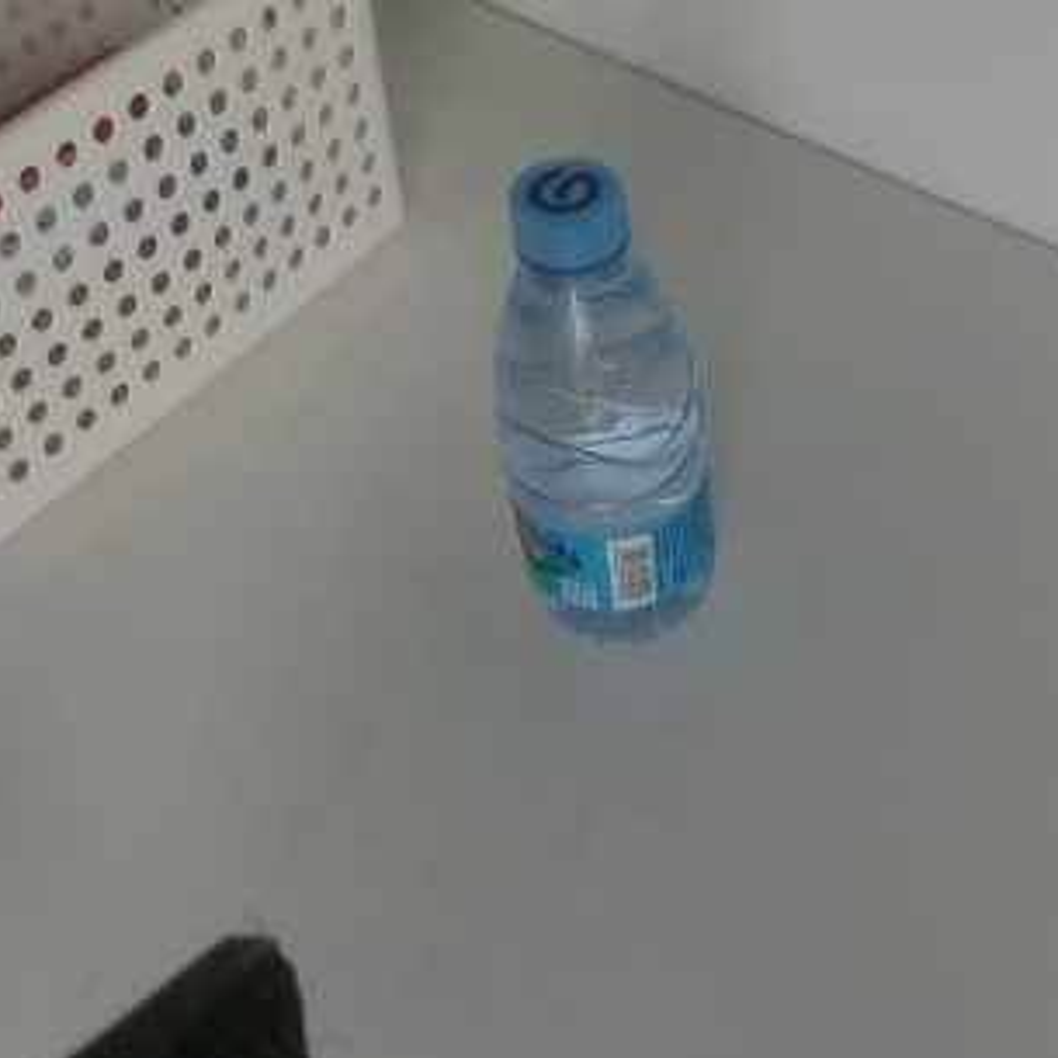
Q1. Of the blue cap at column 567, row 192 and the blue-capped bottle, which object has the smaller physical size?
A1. the blue cap

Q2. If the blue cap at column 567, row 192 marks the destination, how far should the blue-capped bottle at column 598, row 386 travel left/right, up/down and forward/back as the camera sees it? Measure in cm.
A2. left 0.7 cm, up 4.8 cm, back 2.3 cm

